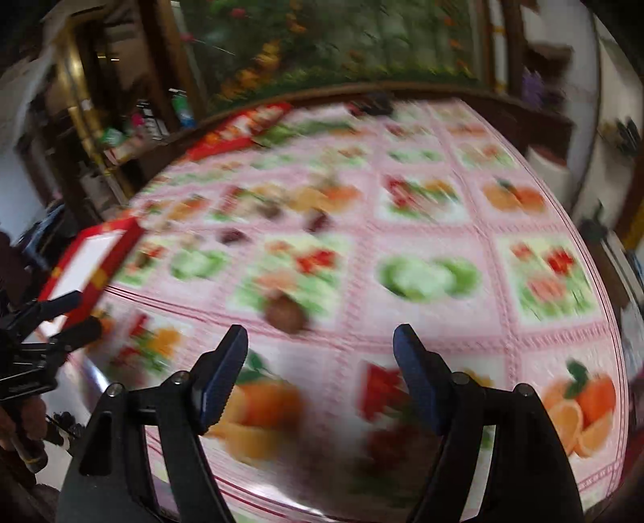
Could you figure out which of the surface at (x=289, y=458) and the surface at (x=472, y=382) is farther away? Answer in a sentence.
For the surface at (x=289, y=458) versus the surface at (x=472, y=382), the deeper object is the surface at (x=289, y=458).
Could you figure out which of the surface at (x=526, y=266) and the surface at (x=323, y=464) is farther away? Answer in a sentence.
For the surface at (x=526, y=266) versus the surface at (x=323, y=464), the deeper object is the surface at (x=526, y=266).
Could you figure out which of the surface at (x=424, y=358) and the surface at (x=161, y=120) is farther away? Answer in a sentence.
For the surface at (x=424, y=358) versus the surface at (x=161, y=120), the deeper object is the surface at (x=161, y=120).
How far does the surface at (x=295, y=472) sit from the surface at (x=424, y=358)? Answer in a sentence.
The surface at (x=295, y=472) lies at a distance from the surface at (x=424, y=358) of about 10 centimetres.
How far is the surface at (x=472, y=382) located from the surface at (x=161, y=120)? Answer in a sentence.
The segment joining the surface at (x=472, y=382) and the surface at (x=161, y=120) has a length of 209 centimetres.
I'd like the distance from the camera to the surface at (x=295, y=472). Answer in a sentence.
The photo places the surface at (x=295, y=472) at a depth of 11 centimetres.
